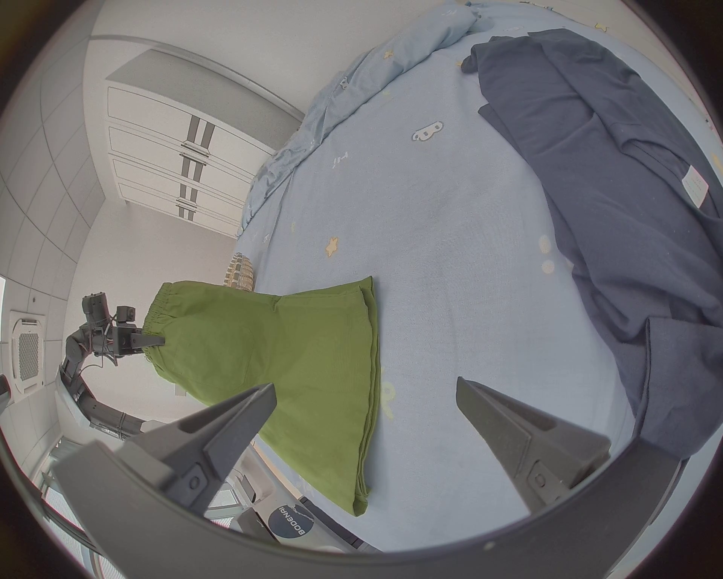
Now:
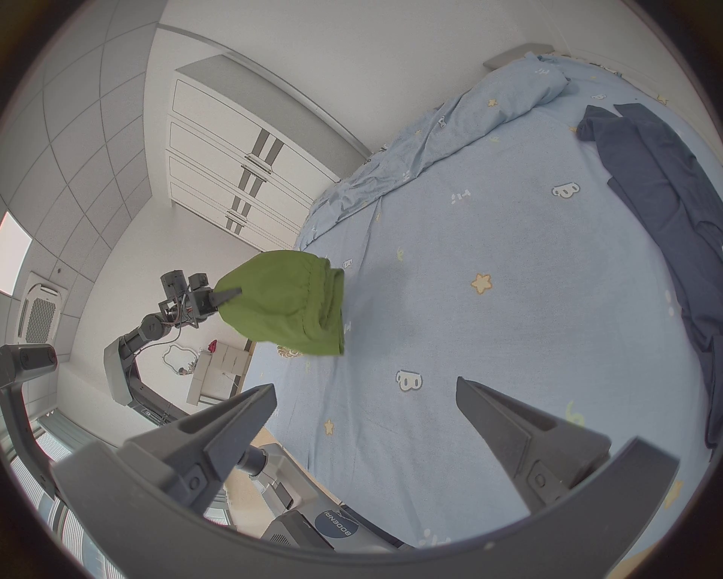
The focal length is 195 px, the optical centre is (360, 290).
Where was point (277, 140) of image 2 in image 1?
[208, 124]
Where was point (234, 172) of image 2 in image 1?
[175, 161]
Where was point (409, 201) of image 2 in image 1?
[309, 170]
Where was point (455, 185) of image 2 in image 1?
[340, 148]
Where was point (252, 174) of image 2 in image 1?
[192, 160]
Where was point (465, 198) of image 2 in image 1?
[343, 161]
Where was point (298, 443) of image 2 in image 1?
hidden
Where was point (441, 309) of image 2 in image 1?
[305, 274]
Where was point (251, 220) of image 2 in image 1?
[201, 204]
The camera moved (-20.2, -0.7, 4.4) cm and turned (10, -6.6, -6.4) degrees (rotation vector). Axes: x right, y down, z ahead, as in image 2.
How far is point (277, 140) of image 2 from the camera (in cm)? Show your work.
Match in image 1: (208, 124)
Lens distortion: too large to triangulate
Depth ~ 105.1 cm
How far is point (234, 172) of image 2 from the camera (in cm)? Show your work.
Match in image 1: (175, 161)
Lens distortion: too large to triangulate
Depth ~ 130.9 cm
